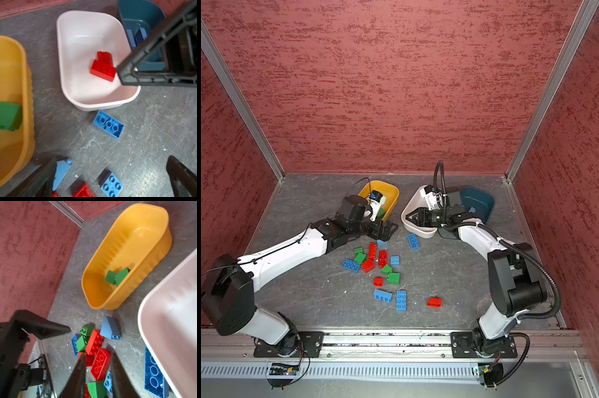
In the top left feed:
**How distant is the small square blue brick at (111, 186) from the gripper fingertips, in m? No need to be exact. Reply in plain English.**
approx 0.15 metres

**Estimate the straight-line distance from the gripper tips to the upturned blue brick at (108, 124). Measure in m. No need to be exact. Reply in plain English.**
It's 0.15 metres.

